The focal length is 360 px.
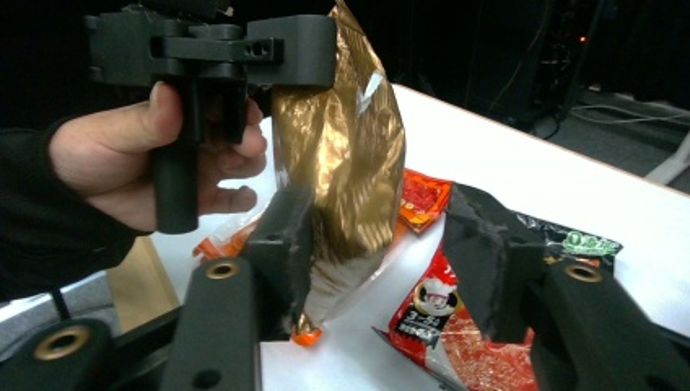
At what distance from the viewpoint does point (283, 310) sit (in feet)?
0.24

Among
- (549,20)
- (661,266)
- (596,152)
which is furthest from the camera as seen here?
(596,152)

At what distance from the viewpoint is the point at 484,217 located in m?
0.08

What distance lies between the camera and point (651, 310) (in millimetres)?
292

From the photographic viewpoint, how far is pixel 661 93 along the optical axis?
1740 mm

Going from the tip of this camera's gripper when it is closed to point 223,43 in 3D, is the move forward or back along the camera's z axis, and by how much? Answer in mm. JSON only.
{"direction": "forward", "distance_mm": 23}

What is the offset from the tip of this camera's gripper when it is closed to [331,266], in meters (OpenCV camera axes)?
(-0.013, 0.018, 0.009)

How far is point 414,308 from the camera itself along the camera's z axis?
0.909ft

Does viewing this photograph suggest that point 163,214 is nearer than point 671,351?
No

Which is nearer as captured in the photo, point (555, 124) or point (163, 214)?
point (163, 214)

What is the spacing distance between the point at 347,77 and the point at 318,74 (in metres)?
0.01

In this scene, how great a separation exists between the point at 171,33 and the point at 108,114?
0.07 metres

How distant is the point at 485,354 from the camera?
0.779 ft

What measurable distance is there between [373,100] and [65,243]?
0.677 feet

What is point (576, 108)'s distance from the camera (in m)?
1.83

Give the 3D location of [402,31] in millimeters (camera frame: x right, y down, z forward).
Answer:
(254, -709, 1532)

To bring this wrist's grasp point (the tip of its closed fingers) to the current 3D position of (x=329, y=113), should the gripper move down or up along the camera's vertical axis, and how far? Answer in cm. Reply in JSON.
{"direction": "up", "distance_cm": 3.5}

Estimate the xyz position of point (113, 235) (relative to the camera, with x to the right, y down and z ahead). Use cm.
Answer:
(-14.2, 2.5, 21.6)

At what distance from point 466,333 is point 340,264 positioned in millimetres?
173

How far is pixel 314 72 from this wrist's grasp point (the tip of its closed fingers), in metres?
0.05

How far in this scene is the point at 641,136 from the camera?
5.238 ft

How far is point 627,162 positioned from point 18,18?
79.29 inches

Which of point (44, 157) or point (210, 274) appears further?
point (44, 157)

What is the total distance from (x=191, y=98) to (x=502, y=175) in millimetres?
399

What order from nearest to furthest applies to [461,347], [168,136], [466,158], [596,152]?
[168,136]
[461,347]
[466,158]
[596,152]

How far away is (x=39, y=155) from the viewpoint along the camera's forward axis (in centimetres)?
17.9

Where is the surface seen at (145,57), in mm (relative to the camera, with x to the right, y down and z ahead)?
(-82, -57, 145)
